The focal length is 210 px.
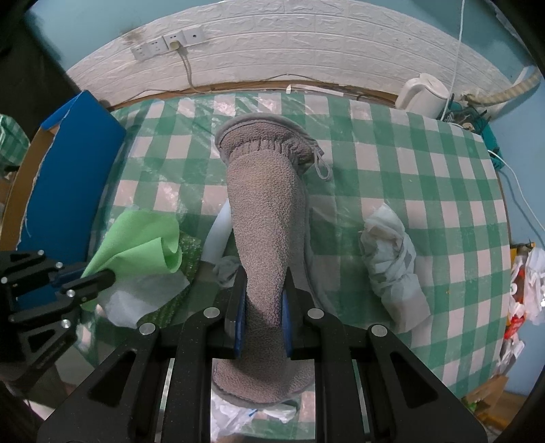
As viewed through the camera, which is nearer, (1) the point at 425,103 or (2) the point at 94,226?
(2) the point at 94,226

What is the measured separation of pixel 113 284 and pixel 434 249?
331 mm

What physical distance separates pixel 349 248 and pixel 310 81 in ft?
2.485

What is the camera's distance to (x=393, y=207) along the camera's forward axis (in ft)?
0.672

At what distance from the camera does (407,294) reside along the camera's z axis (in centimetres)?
14.4

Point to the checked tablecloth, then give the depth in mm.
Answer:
(425, 177), 205 mm

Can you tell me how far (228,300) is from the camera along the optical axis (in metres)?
0.087

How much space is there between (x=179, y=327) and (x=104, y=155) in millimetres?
285

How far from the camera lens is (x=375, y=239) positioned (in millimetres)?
158

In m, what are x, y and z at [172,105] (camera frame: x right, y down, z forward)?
(-0.131, -0.167, 0.250)

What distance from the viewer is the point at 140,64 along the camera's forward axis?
1.957 feet

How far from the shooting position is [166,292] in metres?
0.172

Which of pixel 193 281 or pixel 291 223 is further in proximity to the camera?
pixel 193 281

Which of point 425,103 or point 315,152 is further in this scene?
point 425,103

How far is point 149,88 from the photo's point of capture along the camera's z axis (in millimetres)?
746

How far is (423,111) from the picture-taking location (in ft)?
1.534

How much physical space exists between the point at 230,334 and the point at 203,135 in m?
0.235

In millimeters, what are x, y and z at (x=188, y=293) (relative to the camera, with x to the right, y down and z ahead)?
(-76, 74, 196)

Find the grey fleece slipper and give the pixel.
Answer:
[266,204]
